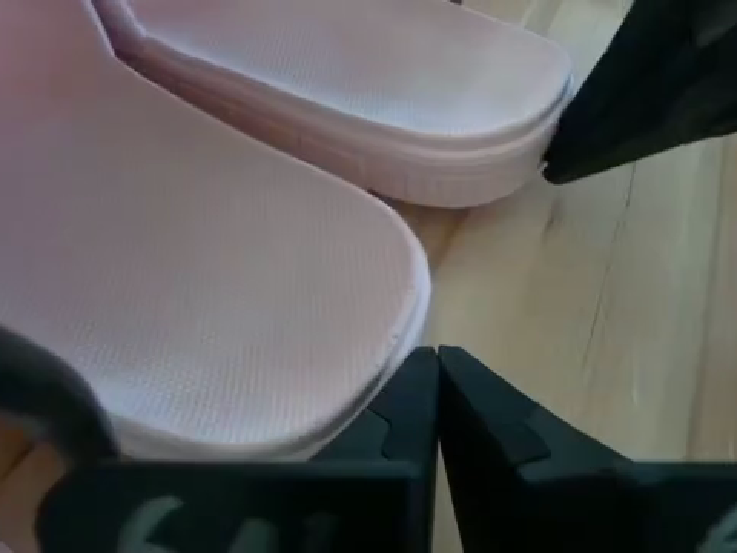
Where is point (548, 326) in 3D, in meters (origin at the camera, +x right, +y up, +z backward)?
(0.048, -0.013, -0.131)

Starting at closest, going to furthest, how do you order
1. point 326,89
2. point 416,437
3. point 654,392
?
point 416,437
point 654,392
point 326,89

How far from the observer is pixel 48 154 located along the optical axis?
0.13 metres

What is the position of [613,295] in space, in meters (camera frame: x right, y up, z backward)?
(0.070, -0.005, -0.137)

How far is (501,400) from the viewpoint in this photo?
0.07 m

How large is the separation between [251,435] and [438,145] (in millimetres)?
86

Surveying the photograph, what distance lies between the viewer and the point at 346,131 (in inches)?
5.39

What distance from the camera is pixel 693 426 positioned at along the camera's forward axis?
117 millimetres

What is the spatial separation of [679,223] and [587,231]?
0.105ft

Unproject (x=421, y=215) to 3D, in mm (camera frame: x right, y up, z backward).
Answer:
(16, 18, -149)

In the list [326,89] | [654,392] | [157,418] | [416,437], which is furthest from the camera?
[326,89]

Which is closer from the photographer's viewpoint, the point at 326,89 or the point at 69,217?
the point at 69,217

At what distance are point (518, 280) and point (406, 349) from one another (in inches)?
1.97

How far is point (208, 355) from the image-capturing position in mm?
104

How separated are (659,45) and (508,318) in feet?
0.25

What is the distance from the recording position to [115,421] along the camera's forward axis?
0.10 m

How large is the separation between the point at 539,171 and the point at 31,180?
5.74 inches

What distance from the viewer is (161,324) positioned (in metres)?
0.11

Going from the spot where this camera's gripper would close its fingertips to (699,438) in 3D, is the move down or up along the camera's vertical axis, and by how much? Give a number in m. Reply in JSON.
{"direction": "down", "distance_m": 0.019}

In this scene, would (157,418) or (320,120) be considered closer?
(157,418)

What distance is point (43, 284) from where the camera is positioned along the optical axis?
11.3 centimetres

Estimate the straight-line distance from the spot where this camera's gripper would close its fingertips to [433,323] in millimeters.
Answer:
23

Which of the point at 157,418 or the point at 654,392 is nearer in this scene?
the point at 157,418

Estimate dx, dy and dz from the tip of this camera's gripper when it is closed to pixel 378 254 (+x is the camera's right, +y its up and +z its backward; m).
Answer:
(-0.014, 0.025, -0.007)

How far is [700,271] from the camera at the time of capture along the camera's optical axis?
0.14m

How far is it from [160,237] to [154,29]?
77mm

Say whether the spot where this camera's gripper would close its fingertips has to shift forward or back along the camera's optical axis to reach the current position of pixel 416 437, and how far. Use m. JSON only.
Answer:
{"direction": "back", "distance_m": 0.044}
